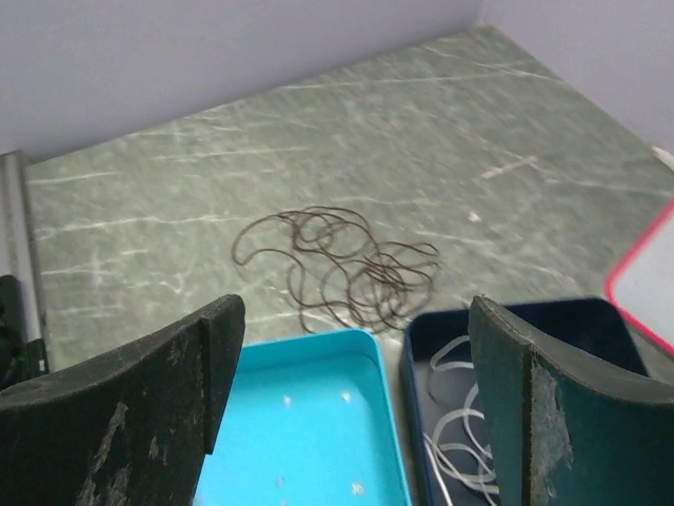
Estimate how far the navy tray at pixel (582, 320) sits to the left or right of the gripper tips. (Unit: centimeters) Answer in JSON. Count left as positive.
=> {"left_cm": -19.7}
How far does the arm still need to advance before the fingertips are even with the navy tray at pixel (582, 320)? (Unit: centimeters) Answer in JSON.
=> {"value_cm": 13.8}
